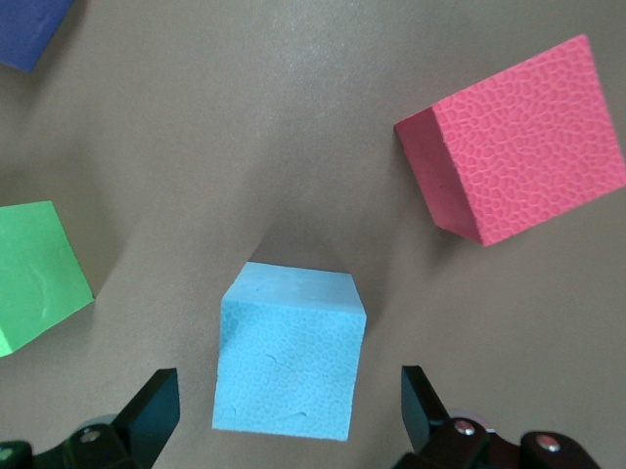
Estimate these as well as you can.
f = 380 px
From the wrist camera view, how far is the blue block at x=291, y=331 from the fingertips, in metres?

~0.025 m

